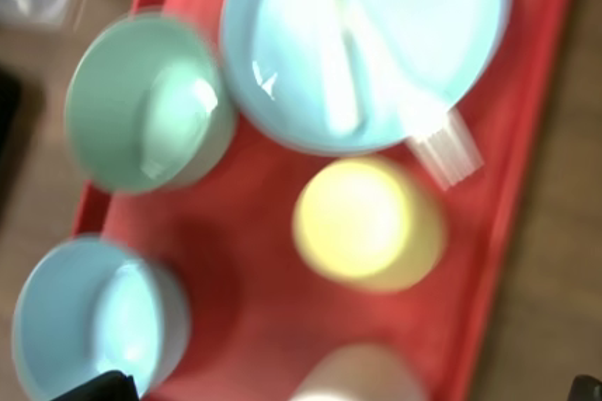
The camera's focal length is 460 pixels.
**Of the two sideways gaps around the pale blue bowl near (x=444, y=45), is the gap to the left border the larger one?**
yes

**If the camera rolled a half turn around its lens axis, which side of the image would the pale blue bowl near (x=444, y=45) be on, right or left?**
left

